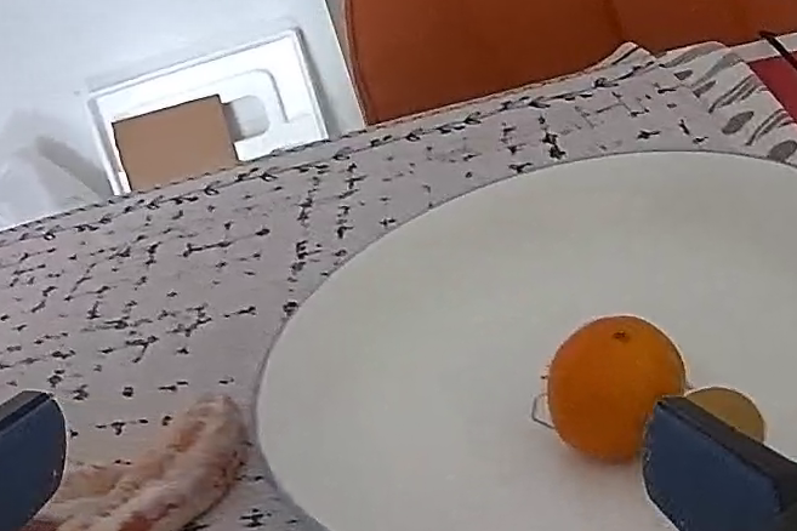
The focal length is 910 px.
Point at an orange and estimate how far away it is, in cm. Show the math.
Pixel: (615, 366)
Edge pixels: (570, 444), (651, 324)
Span in the image = √((651 − 570)² + (444 − 324)²) = 145 px
Real span ≈ 4.1 cm
Depth = focal length × real span ÷ span in the image = 910 × 4.1 ÷ 145 = 25.7 cm
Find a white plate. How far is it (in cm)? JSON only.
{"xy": [399, 437], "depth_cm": 27.9}
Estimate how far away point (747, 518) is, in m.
0.09
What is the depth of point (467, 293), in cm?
33.0
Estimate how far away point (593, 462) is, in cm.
24.9
